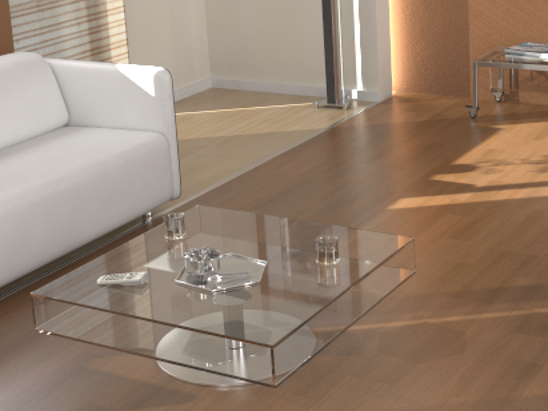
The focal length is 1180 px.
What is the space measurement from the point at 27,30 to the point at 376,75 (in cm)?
207

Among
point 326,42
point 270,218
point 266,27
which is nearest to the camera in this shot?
point 270,218

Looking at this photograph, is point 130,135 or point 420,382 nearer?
point 420,382

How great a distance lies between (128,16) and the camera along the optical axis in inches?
270

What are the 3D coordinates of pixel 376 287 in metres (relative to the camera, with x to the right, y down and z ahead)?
(0.33, 0.26, 3.81)

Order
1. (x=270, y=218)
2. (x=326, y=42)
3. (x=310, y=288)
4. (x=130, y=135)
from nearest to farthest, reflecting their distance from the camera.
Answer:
(x=310, y=288) → (x=270, y=218) → (x=130, y=135) → (x=326, y=42)

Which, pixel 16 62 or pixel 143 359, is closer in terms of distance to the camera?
pixel 143 359

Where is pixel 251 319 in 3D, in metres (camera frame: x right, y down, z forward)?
(-0.06, 0.33, 3.47)

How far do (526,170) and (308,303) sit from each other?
236 centimetres

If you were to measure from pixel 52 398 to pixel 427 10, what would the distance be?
3.97 meters

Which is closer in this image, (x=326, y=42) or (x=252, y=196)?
(x=252, y=196)

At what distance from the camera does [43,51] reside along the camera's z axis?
627 centimetres

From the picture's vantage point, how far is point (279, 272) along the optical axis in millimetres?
3789

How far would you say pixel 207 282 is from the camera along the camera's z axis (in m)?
3.75

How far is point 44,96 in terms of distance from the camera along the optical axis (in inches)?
210

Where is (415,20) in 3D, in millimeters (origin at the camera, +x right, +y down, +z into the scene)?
(846, -1104, 6996)

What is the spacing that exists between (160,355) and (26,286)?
48.5 inches

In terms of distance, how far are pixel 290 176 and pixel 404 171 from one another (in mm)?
553

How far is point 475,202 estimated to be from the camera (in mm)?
5206

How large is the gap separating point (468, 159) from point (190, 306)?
2582 mm

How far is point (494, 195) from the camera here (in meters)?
5.28

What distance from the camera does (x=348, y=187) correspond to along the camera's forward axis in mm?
5511

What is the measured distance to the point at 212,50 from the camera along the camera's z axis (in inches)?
297
